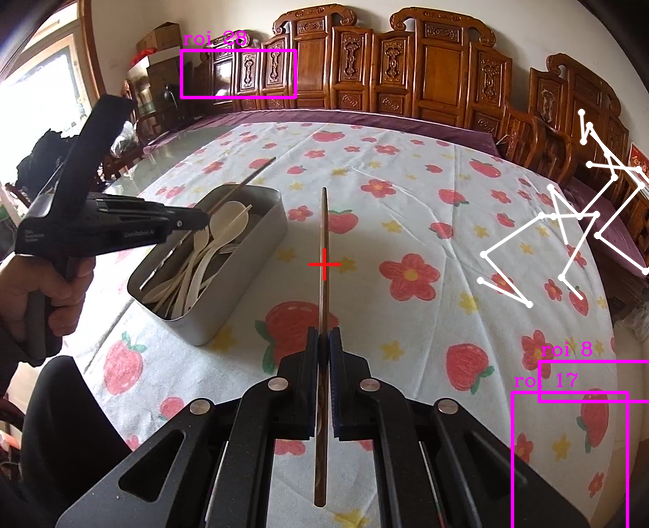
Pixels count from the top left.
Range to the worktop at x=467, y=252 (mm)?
283 mm

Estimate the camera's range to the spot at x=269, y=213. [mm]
273 mm

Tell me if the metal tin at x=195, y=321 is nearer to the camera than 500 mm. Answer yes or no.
yes

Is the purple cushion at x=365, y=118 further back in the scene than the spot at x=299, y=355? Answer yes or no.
yes

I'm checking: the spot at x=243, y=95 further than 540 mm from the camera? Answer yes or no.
yes

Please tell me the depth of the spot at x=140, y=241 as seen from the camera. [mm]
131 mm

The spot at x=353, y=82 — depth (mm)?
1002 mm

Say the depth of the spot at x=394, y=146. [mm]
495 mm

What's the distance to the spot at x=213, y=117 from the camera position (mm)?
1360 mm

